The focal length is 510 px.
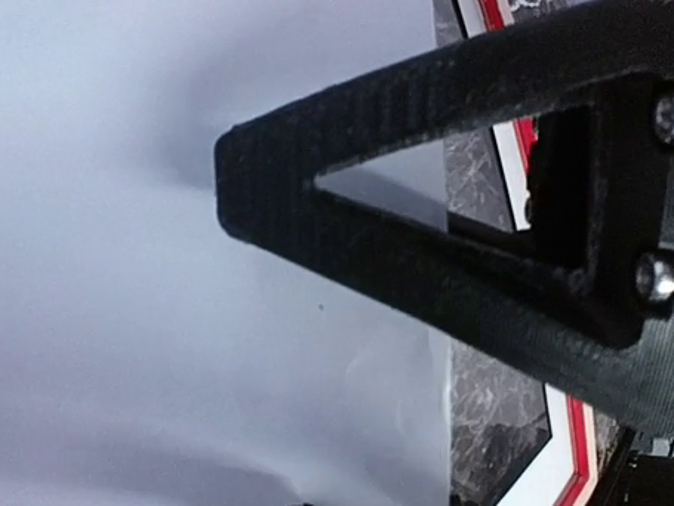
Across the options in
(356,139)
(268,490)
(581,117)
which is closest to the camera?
(356,139)

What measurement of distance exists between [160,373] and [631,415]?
11.6 cm

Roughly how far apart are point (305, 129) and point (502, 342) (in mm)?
40

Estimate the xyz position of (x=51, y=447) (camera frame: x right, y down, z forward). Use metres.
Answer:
(-0.072, 0.048, 0.107)

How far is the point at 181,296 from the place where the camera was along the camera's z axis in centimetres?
14.1

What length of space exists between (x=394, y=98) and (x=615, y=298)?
41 millimetres

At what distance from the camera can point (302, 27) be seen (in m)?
0.178

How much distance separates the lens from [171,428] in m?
0.131

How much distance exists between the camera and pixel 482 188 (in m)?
0.253

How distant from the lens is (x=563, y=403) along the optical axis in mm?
289

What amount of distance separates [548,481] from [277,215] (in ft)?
0.914

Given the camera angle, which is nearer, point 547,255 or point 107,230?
point 547,255

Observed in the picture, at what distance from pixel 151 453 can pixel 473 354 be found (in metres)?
0.159

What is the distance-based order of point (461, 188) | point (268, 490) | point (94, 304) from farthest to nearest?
point (461, 188) > point (268, 490) > point (94, 304)

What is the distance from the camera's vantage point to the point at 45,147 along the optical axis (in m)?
0.115

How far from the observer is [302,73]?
0.578 ft

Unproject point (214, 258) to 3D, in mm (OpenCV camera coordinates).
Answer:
(-37, 2, 149)

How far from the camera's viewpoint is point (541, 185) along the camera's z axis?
0.319ft

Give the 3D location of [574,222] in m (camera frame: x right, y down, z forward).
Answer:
(0.048, -0.006, 0.095)

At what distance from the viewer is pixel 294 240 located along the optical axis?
7.7 centimetres

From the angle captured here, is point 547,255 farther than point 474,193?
No

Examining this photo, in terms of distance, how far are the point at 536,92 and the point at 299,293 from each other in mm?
123
